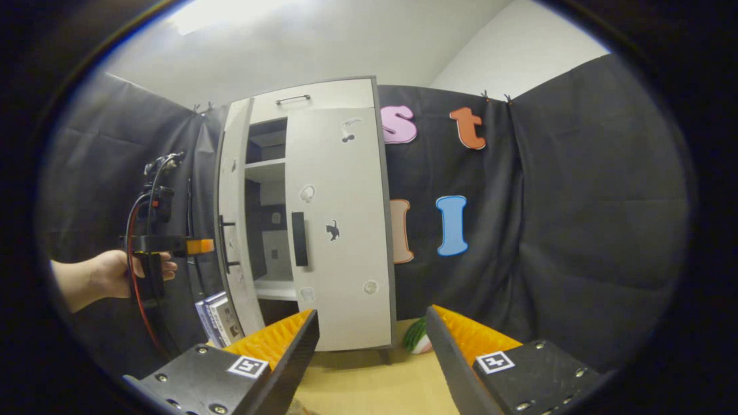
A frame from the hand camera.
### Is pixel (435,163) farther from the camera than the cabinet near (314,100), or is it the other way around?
That would be pixel (435,163).

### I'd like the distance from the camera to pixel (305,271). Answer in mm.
526 millimeters or so.

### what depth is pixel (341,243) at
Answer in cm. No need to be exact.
About 54 centimeters.

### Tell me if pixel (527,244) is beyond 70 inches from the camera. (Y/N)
N

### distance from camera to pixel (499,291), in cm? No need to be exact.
The camera is 95 centimeters from pixel (499,291).

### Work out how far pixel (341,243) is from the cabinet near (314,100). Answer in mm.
About 508 millimeters.

